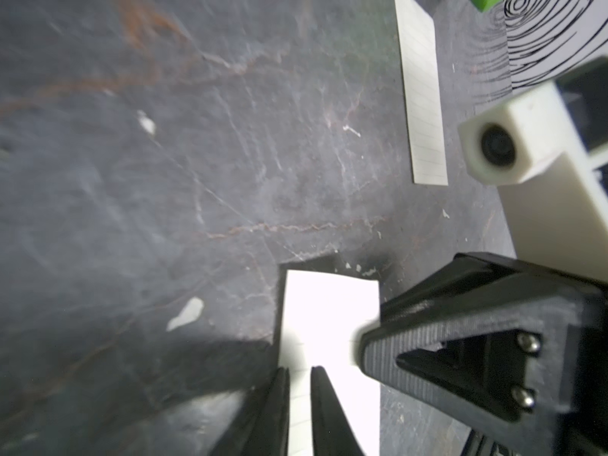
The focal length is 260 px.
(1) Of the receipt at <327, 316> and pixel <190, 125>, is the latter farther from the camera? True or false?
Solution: false
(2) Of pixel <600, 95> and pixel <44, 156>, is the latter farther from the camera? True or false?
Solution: false
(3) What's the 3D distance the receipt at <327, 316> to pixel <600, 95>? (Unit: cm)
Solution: 12.9 cm
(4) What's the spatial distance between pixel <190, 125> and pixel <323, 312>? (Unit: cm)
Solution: 8.4 cm
